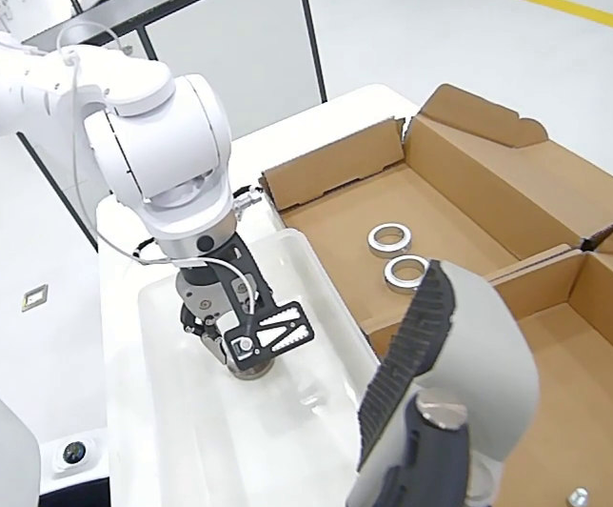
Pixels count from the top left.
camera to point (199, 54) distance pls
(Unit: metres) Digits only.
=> 1.038
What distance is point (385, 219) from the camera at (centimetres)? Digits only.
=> 64.5
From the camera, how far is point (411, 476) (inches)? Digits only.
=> 2.8
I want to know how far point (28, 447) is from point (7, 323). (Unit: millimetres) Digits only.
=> 1463
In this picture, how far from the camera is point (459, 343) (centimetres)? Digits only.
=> 8.7
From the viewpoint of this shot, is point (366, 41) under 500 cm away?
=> Yes
